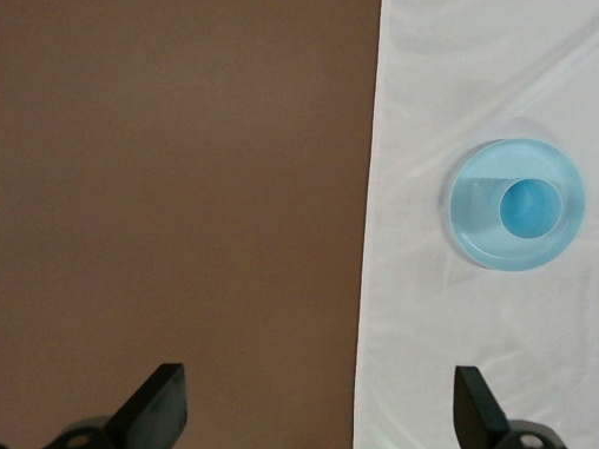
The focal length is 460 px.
> What's the actual width across the blue plate at pixel x=518, y=193?
(a) 0.091 m (b) 0.758 m (c) 0.184 m (d) 0.374 m
c
> The blue plate at pixel x=518, y=193 is how far from the camera?
(a) 0.366 m (b) 0.623 m (c) 0.215 m
b
